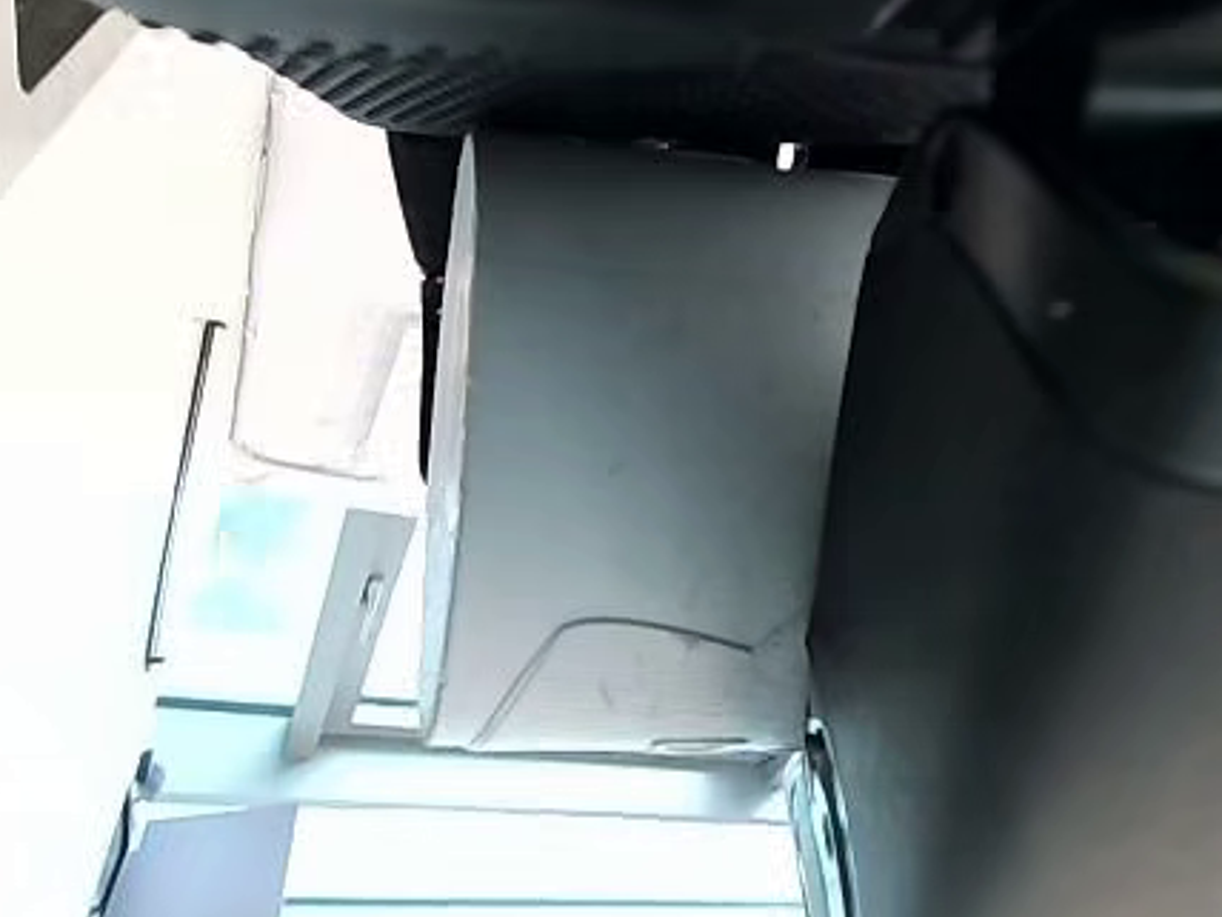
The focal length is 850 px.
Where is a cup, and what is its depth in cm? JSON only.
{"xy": [632, 435], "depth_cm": 7.9}
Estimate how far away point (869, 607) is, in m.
0.069
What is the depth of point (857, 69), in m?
0.065
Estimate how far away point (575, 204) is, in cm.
8.0
